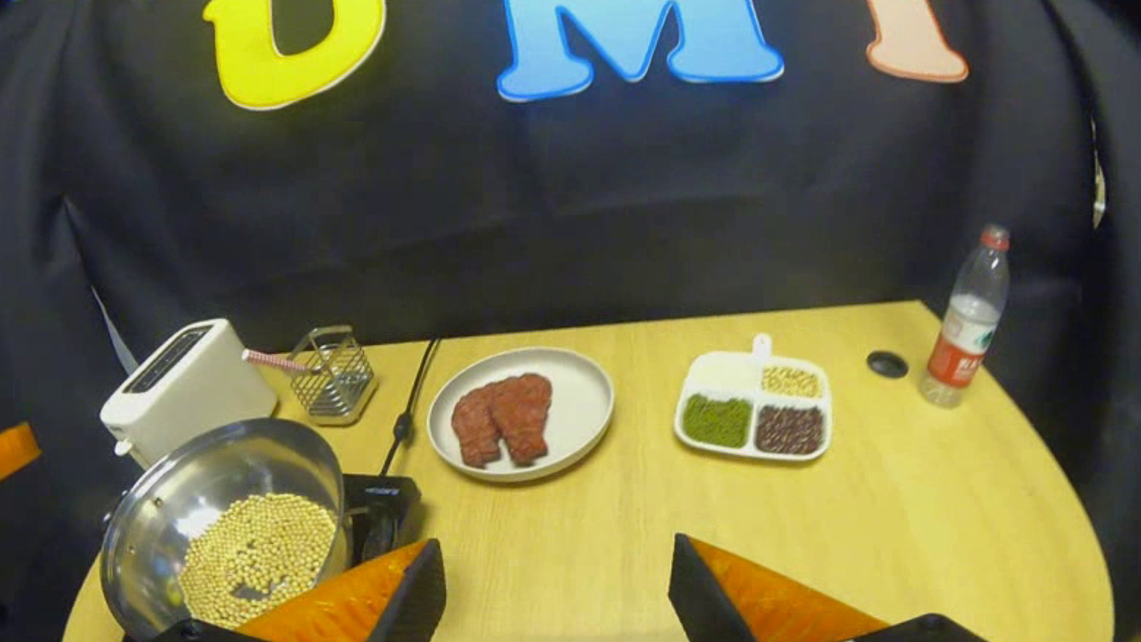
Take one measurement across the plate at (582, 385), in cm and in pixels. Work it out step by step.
Real span ≈ 20.7 cm
Opposite edges: (427, 430), (613, 399)
Span in pixels = √((613 − 427)² + (430 − 399)²) = 189 px
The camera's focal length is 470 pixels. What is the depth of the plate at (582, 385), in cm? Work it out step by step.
Distance = focal length × real span / span in pixels = 470 × 20.7 / 189 = 51.5 cm
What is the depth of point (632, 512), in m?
0.382
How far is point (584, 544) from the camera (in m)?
0.363
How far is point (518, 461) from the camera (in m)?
0.450
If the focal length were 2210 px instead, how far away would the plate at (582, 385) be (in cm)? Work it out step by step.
Distance = focal length × real span / span in pixels = 2210 × 20.7 / 189 = 242.0 cm
